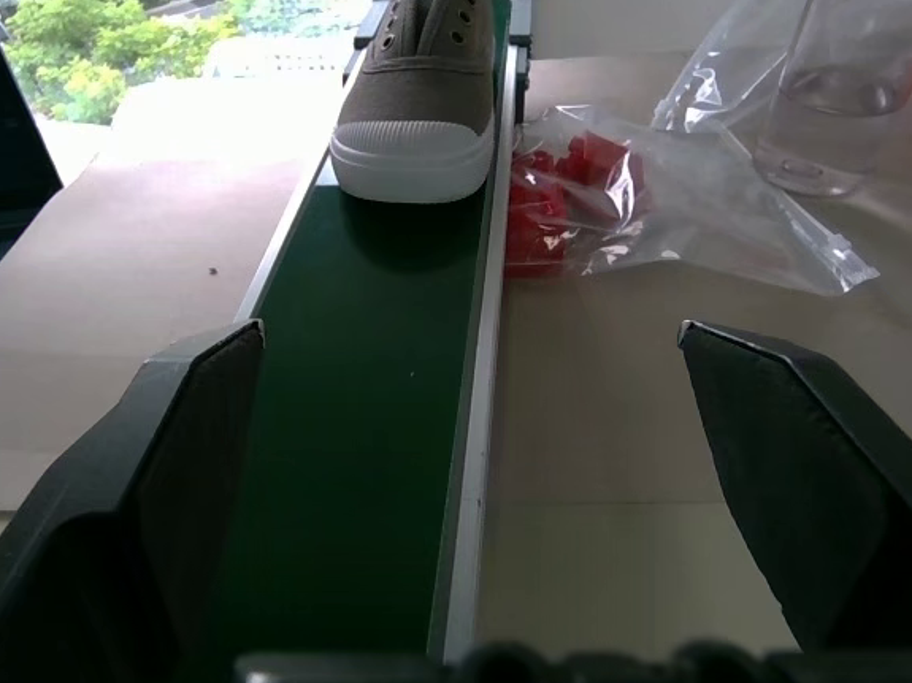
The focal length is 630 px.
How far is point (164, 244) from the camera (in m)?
0.357
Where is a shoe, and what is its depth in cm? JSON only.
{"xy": [414, 129], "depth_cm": 24.4}
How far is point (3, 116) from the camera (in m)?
0.483
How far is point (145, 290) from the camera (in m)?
0.328
